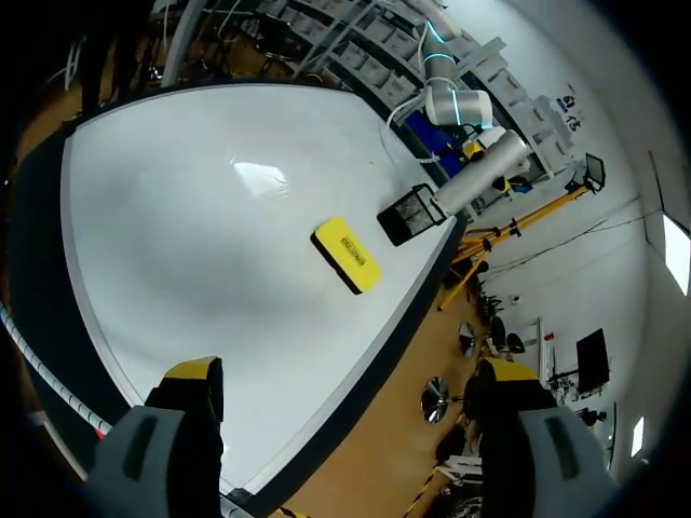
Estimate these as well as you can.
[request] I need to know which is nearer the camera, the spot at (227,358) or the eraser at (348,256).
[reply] the spot at (227,358)
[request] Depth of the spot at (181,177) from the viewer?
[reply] 22.0 cm
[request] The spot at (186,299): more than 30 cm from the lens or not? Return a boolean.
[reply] false
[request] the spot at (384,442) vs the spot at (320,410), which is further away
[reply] the spot at (384,442)
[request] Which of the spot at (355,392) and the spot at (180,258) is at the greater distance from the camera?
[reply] the spot at (355,392)
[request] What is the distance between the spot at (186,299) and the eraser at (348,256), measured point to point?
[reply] 21.1 cm
